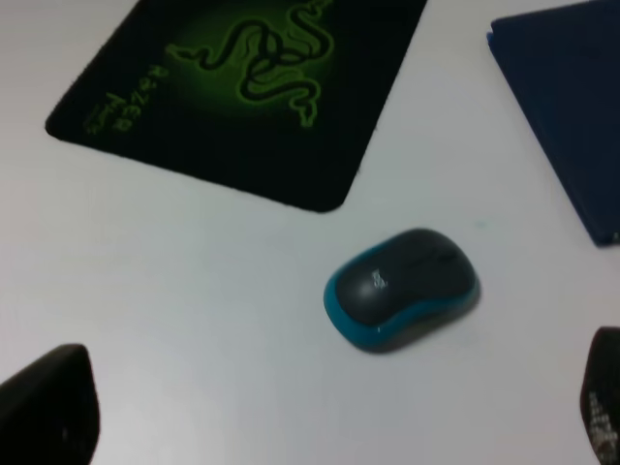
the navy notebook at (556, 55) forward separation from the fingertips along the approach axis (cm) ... 37.3
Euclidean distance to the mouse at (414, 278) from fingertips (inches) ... 8.9
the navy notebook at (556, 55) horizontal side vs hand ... right
